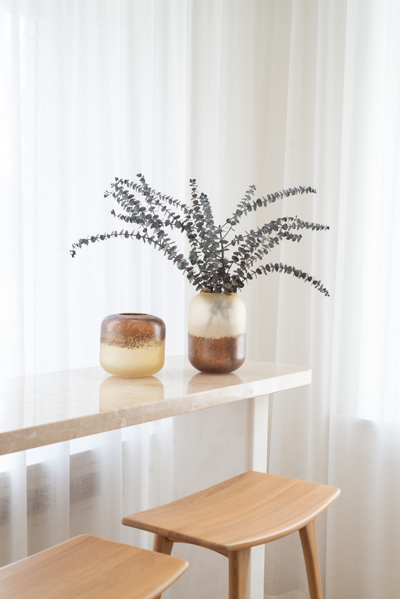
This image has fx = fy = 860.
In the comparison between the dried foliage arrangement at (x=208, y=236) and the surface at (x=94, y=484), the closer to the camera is the dried foliage arrangement at (x=208, y=236).
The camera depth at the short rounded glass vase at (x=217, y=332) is 2.19 m.
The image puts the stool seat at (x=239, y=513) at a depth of 1.97 m.
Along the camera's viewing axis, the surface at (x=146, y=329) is 2.09 m out.
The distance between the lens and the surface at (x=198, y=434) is 2.39 m.
